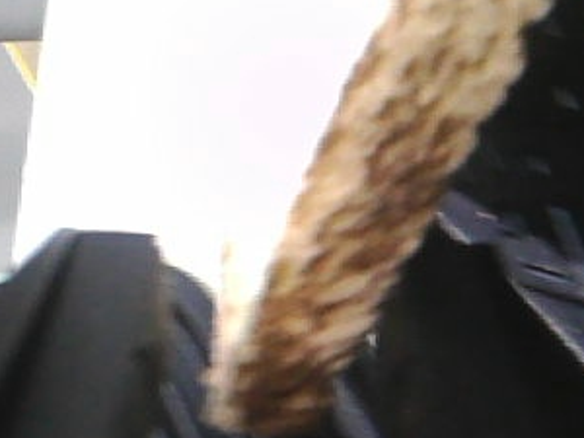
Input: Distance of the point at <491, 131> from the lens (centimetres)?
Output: 17.5 cm
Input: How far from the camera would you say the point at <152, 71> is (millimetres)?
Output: 425 mm
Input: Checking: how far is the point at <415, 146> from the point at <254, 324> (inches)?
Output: 1.0 in
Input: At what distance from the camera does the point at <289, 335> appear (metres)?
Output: 0.107 m
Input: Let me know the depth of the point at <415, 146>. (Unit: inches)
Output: 3.8 in
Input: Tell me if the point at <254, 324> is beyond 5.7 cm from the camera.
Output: yes
